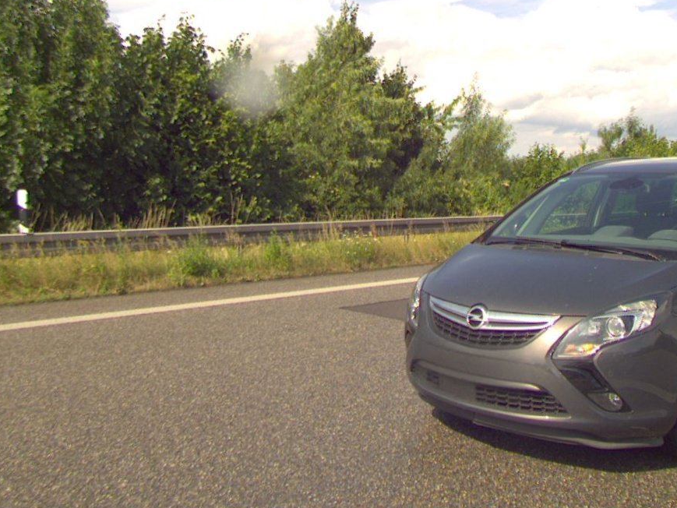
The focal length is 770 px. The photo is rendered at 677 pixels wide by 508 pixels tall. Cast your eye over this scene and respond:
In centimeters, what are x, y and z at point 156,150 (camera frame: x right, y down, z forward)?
(-338, -185, 1426)

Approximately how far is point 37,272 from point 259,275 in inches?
125

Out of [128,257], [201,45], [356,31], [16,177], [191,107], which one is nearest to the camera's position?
[128,257]

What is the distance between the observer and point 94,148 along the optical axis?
13177mm

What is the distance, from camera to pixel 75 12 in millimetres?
12852

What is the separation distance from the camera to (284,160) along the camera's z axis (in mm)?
19233

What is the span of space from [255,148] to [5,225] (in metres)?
5.15

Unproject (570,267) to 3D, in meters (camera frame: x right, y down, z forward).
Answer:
(1.25, 0.07, 4.21)

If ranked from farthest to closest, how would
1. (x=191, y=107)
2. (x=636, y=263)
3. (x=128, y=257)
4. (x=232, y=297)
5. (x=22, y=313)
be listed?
(x=191, y=107)
(x=128, y=257)
(x=232, y=297)
(x=22, y=313)
(x=636, y=263)

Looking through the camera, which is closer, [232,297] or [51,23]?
[232,297]

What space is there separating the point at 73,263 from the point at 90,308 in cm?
170

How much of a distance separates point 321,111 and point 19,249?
11.0m

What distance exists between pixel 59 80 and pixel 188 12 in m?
4.05

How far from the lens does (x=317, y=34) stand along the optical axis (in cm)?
1965

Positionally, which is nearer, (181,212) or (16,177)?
(16,177)

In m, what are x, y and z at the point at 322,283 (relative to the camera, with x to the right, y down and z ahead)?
(-0.23, 0.38, 11.04)

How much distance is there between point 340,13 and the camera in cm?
1994

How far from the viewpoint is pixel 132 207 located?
14.4 metres

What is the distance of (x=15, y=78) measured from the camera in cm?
1281

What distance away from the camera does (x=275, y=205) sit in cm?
1688

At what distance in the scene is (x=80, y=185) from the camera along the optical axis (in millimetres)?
12824

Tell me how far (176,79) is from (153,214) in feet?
8.74

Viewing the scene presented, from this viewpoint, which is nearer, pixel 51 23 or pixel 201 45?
pixel 51 23
